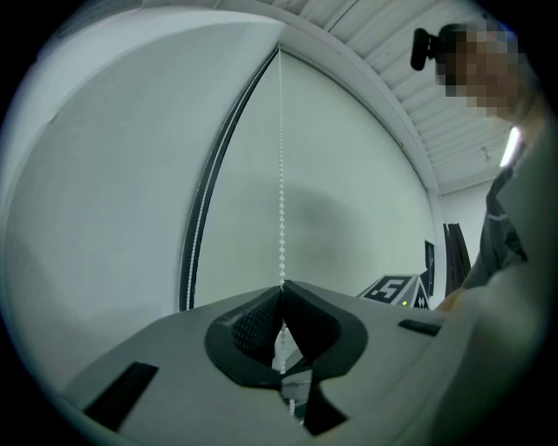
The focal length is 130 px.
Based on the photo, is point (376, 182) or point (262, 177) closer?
point (262, 177)

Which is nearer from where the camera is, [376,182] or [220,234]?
[220,234]

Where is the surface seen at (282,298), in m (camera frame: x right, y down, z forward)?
(0.003, 0.063, 0.097)

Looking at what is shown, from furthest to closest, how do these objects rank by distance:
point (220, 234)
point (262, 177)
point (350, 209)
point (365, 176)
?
point (365, 176), point (350, 209), point (262, 177), point (220, 234)

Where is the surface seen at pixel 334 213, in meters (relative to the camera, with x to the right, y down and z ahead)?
(0.138, -0.017, 0.312)

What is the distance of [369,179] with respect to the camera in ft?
1.46

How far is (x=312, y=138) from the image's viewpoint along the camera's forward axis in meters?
0.34

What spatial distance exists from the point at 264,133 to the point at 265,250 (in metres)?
0.26

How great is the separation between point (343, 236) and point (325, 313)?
28.9 centimetres

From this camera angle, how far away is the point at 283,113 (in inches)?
12.58

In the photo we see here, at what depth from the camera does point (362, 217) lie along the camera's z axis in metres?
0.36

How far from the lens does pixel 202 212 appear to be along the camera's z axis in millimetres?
191

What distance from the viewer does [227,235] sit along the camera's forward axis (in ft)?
0.66

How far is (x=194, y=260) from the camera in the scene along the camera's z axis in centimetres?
17.3

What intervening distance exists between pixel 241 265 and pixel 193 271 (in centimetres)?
7.6

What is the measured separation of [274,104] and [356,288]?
57.3cm

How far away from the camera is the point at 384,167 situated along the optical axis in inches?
22.64
